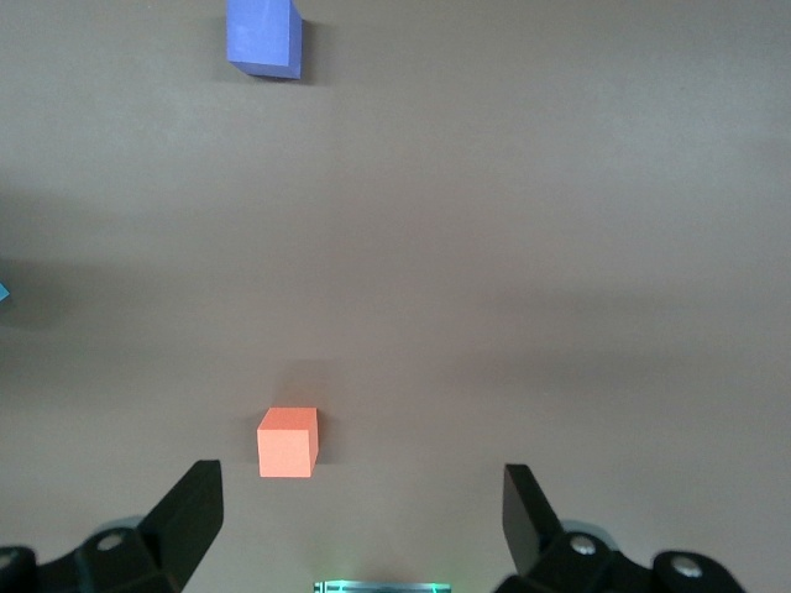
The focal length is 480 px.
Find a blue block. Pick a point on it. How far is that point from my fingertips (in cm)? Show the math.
Where the fingertips would meet: pixel (367, 472), depth: about 16.4 cm
Blue block: pixel (265, 27), depth: about 45.2 cm
Forward = object depth - fingertip depth = 45.2 - 16.4 = 28.8 cm
Right of the fingertips: about -11.7 cm
Down from the fingertips: about -31.8 cm
Straight-line distance = sqrt(forward^2 + right^2 + down^2) = sqrt(28.8^2 + (-11.7)^2 + (-31.8)^2) = 44.5 cm
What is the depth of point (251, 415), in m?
0.610
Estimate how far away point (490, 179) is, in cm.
54.4
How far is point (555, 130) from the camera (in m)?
0.532
